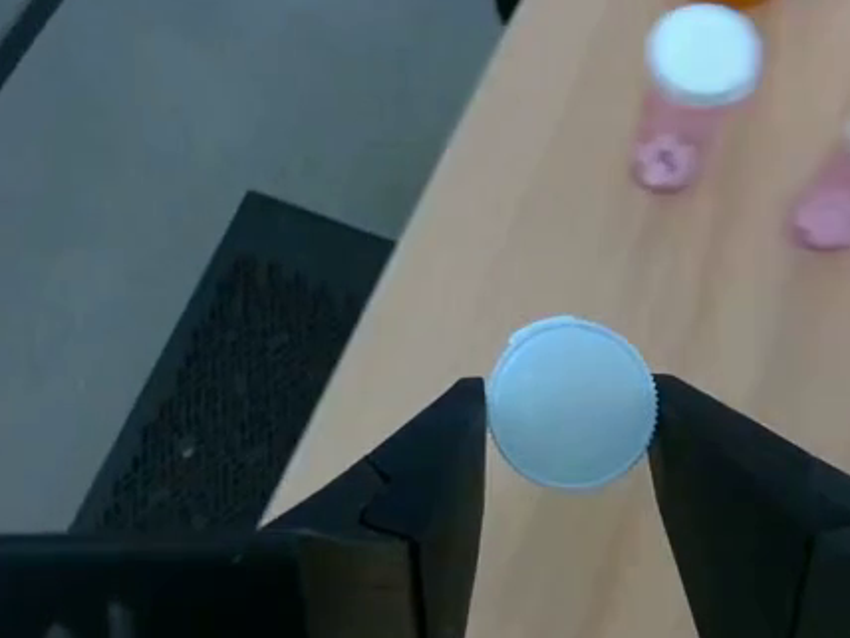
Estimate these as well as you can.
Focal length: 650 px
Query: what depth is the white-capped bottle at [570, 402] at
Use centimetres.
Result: 9.7
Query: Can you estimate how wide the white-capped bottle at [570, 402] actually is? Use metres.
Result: 0.025
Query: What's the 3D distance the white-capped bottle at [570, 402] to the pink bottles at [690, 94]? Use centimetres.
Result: 9.4
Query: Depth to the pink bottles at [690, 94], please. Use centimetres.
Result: 15.6
